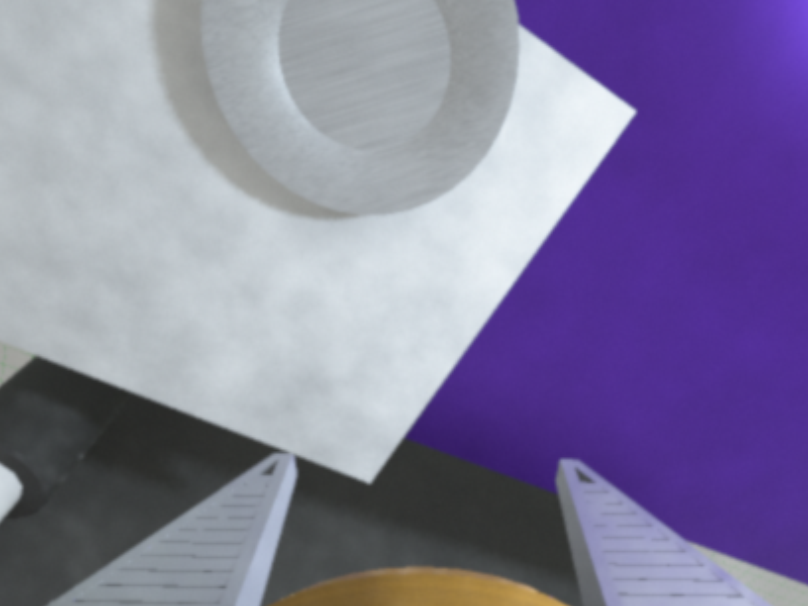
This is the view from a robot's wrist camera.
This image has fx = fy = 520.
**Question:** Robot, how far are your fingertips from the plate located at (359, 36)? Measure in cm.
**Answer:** 24.5cm

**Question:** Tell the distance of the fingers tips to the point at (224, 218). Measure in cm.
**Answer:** 25.7cm

